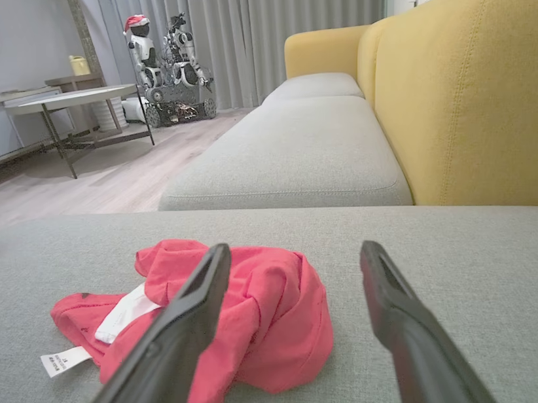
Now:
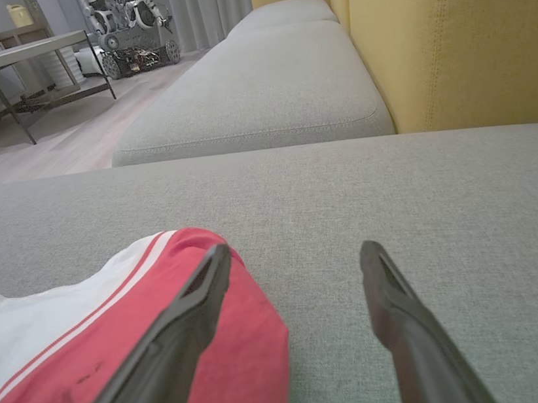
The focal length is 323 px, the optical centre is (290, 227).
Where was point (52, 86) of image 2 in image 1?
[97, 127]
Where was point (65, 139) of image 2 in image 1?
[104, 176]
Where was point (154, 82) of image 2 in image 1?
[191, 134]
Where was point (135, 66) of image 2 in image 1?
[174, 117]
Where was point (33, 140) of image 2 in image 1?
[74, 175]
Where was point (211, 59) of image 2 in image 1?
[250, 122]
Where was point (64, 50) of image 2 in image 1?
[114, 98]
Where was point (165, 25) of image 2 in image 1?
[206, 85]
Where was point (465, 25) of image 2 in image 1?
[476, 122]
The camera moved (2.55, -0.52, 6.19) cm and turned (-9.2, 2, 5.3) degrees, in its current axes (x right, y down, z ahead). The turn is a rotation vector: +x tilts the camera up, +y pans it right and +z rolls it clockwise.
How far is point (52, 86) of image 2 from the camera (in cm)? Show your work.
Same point in image 1: (97, 127)
Lens distortion: too large to triangulate
Estimated depth: about 290.5 cm
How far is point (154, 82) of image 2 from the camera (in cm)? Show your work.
Same point in image 1: (191, 134)
Lens distortion: small
Corrected for the turn = (191, 134) rotated by (9.2, -2, -5.3) degrees = (161, 84)
Shift in x = 161 - 154 = 7 px, too small to triangulate
Estimated depth: about 252.6 cm
